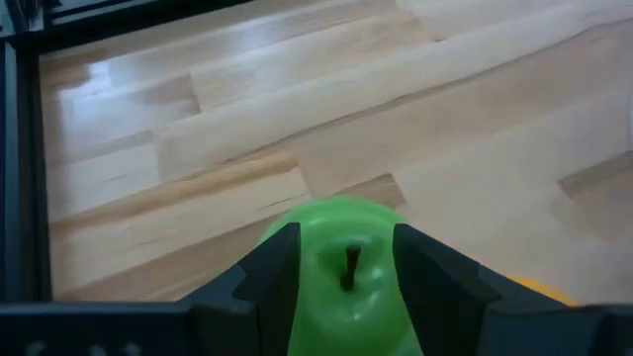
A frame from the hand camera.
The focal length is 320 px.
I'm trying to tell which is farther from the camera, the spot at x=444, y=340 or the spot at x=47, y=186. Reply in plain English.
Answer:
Of the spot at x=444, y=340 and the spot at x=47, y=186, the one with the larger depth is the spot at x=47, y=186.
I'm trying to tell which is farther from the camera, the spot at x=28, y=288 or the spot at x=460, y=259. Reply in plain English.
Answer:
Of the spot at x=28, y=288 and the spot at x=460, y=259, the one with the larger depth is the spot at x=28, y=288.
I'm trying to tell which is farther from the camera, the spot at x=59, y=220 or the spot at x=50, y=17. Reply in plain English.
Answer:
Of the spot at x=59, y=220 and the spot at x=50, y=17, the one with the larger depth is the spot at x=50, y=17.
